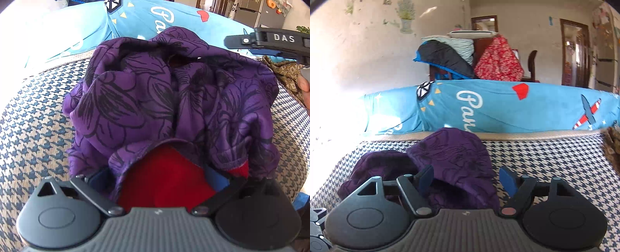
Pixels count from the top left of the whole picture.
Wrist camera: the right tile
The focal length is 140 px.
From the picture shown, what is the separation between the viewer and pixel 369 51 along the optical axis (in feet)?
2.805

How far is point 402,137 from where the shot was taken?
0.486 meters

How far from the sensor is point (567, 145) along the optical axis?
1.237ft

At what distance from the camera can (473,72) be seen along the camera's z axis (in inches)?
49.07

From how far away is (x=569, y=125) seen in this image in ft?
1.432

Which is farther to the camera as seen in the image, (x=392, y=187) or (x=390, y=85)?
(x=390, y=85)

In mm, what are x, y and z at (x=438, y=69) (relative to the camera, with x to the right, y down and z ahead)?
(-294, -690, 1418)

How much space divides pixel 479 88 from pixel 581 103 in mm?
408

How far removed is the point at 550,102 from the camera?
17.00 inches

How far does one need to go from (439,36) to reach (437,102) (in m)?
1.084

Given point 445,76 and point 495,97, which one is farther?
point 445,76

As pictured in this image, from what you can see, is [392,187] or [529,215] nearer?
[529,215]

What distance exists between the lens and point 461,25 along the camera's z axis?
82.27 inches

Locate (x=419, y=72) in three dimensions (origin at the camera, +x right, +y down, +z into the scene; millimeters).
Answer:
(-517, -691, 1458)

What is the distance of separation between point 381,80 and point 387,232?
4.406ft

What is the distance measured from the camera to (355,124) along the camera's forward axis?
0.526 m

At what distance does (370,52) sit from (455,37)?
30.47 inches
